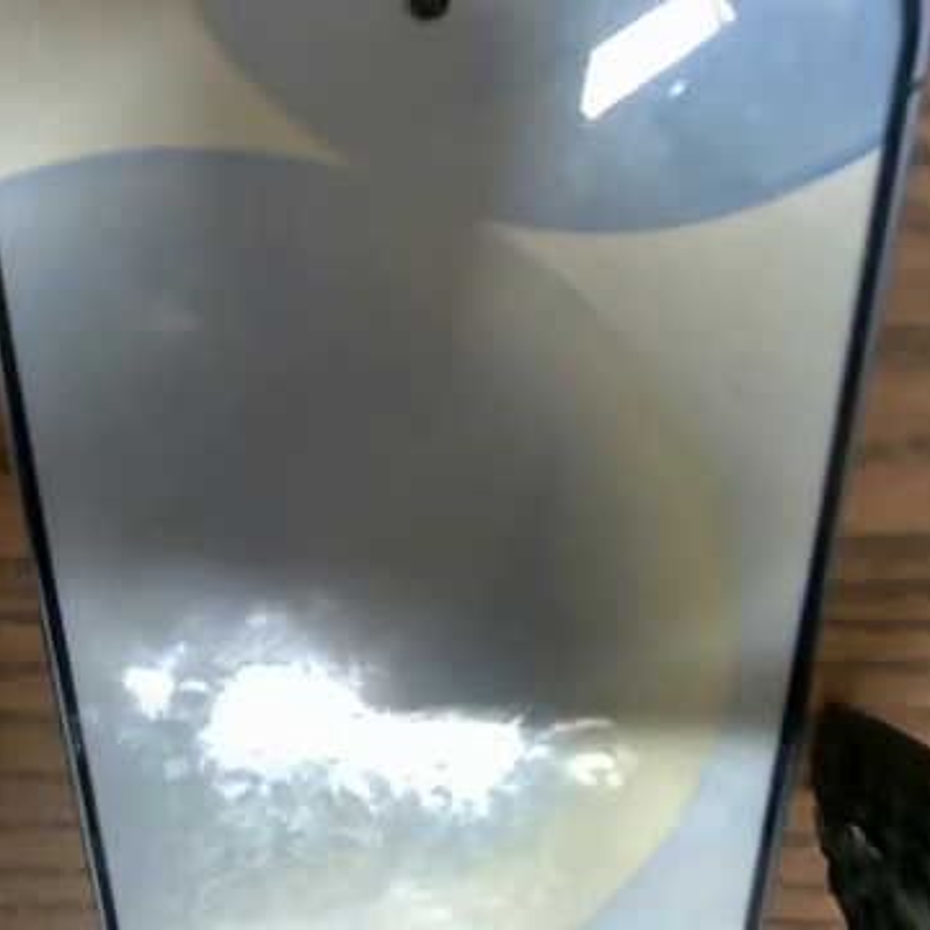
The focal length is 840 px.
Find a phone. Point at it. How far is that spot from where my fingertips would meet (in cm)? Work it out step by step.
Where the fingertips would meet: pixel (363, 764), depth ≈ 9.5 cm
Phone: pixel (435, 257), depth ≈ 7.7 cm
Ahead = object depth − fingertip depth = 7.7 − 9.5 = -1.8 cm
Right of the fingertips ≈ 0.7 cm
Down from the fingertips ≈ -5.3 cm
Straight-line distance = √(ahead² + right² + down²) = √((-1.8)² + 0.7² + (-5.3)²) = 5.6 cm
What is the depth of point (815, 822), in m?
0.098
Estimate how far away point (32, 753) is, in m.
0.096
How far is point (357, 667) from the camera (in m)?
0.092
